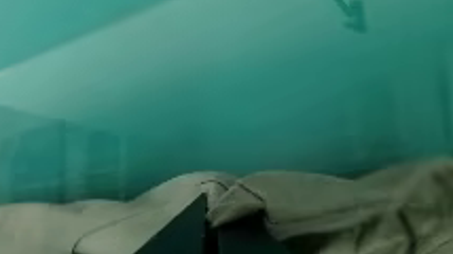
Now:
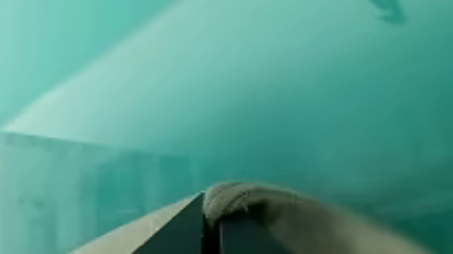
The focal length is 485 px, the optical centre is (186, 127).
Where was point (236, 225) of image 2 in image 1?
on the gripper
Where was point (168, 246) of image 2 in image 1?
on the gripper
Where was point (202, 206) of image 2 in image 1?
on the gripper
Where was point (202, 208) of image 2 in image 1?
on the gripper
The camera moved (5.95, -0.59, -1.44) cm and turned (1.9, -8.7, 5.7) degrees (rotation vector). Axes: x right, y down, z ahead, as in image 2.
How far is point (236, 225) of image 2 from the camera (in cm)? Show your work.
Match in image 1: it moves with the camera, so can't triangulate
Estimated depth ≈ 16.0 cm
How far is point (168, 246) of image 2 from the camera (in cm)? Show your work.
Match in image 1: it moves with the camera, so can't triangulate
Estimated depth ≈ 14.4 cm
